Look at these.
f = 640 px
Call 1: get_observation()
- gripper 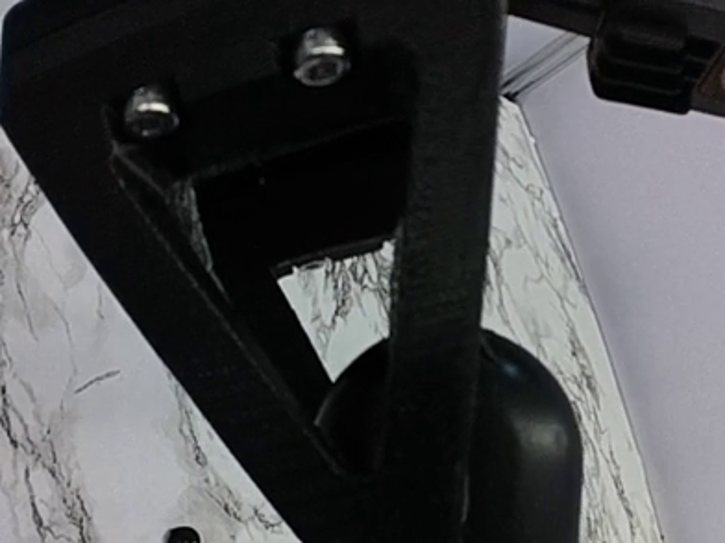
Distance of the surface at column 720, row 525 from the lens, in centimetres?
approx. 59.3 centimeters

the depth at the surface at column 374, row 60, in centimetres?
approx. 7.1 centimeters

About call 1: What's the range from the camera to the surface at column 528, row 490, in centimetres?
approx. 7.6 centimeters

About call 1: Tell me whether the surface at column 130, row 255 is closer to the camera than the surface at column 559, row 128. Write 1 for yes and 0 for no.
1

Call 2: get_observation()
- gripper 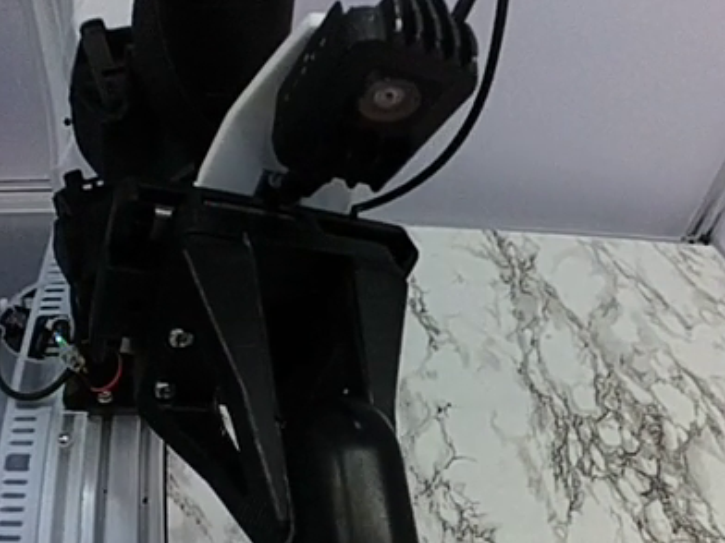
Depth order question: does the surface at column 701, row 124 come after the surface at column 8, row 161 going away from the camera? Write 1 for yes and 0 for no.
1

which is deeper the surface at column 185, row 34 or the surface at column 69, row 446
the surface at column 69, row 446

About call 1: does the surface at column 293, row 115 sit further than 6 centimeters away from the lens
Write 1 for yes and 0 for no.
1

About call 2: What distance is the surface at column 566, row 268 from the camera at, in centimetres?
approx. 69.0 centimeters

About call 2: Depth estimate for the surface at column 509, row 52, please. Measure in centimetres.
approx. 65.6 centimeters

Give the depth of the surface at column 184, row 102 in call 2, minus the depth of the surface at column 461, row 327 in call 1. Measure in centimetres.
15.9 centimeters

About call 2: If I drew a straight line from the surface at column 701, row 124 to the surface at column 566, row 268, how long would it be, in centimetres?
approx. 30.8 centimeters

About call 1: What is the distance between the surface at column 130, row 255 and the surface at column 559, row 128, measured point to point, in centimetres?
approx. 84.9 centimeters

